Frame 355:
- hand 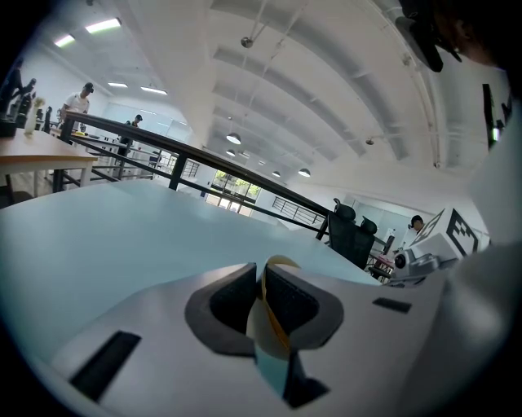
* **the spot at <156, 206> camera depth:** 0.33 m.
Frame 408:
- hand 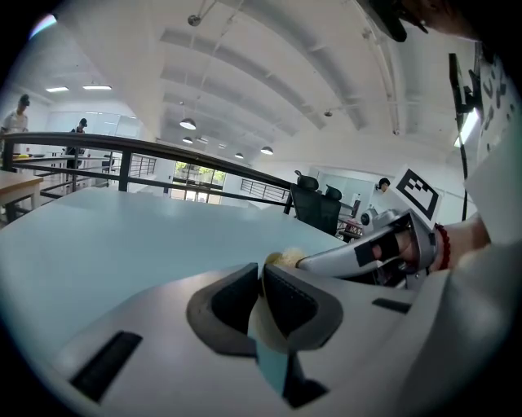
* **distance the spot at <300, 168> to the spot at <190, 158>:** 5.27 m.
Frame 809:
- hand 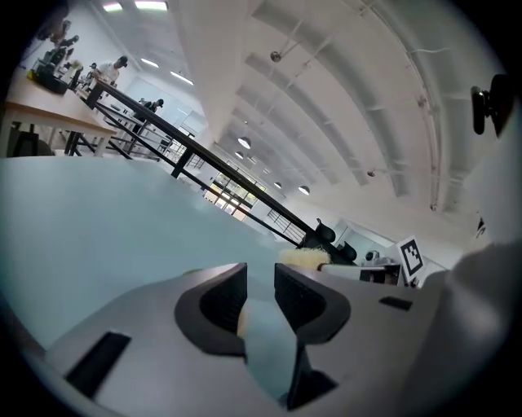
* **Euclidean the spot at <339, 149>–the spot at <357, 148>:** 0.62 m.
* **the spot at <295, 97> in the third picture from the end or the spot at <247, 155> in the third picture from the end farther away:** The spot at <247, 155> in the third picture from the end.
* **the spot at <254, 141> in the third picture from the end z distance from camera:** 5.60 m.
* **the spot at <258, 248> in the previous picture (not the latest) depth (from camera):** 0.34 m.
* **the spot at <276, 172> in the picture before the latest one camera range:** 6.14 m.
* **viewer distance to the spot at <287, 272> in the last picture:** 0.08 m.
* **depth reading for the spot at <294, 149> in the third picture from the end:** 5.22 m.
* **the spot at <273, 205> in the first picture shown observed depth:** 7.41 m.
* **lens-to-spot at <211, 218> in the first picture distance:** 0.45 m.
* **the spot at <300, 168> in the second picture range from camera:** 5.26 m.
